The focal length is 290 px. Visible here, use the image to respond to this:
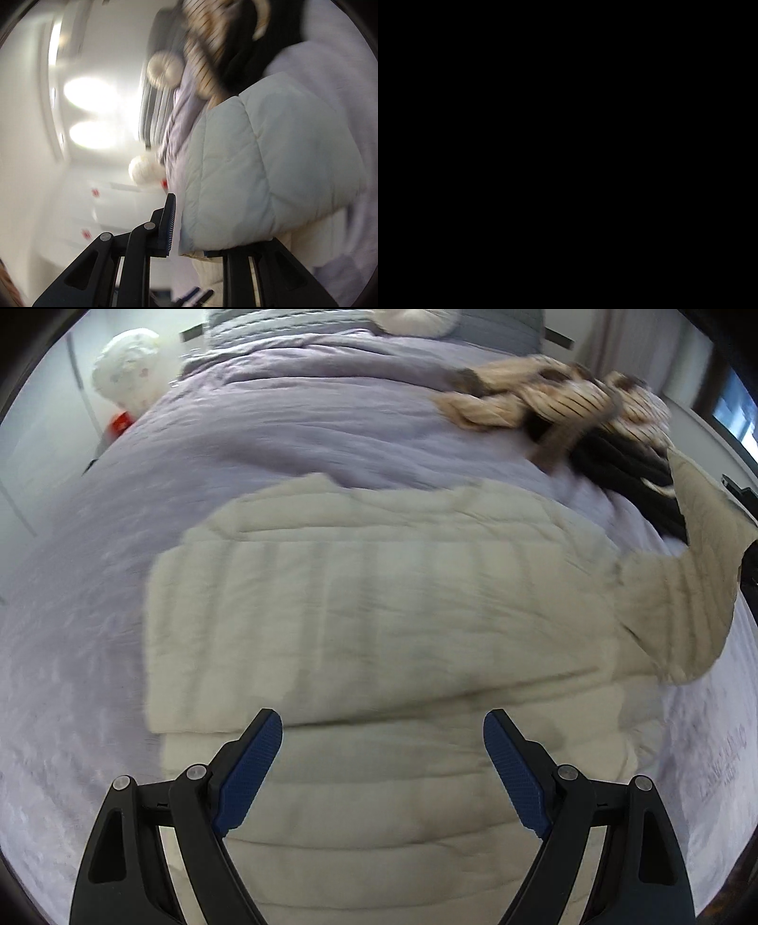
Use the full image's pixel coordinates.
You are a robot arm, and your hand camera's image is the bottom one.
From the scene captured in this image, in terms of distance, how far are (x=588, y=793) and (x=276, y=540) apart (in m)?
0.28

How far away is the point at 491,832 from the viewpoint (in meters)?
0.15

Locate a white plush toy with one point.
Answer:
[125, 370]

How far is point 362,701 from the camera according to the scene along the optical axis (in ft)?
0.62

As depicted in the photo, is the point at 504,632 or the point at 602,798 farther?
the point at 504,632

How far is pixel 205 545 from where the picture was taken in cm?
23.9

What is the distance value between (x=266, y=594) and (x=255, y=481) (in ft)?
0.79

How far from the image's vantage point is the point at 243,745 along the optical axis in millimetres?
85

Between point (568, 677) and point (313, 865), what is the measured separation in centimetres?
23.3

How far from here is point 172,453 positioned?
41.4 cm

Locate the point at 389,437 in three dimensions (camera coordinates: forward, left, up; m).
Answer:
(0.419, -0.016, 0.334)

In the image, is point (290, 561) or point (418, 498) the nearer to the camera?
point (290, 561)

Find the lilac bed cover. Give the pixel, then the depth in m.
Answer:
(246, 450), 0.379 m

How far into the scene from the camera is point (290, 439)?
1.251 feet

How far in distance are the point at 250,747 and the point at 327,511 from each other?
0.839 ft

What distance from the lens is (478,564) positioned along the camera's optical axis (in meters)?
0.24

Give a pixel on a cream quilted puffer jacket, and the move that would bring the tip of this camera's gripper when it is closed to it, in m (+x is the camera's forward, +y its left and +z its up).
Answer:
(379,612), offset (0.083, -0.001, 0.050)

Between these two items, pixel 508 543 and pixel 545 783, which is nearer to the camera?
pixel 545 783

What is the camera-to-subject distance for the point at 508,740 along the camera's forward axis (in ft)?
0.29

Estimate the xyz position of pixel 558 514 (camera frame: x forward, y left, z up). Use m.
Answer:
(0.289, -0.218, 0.145)
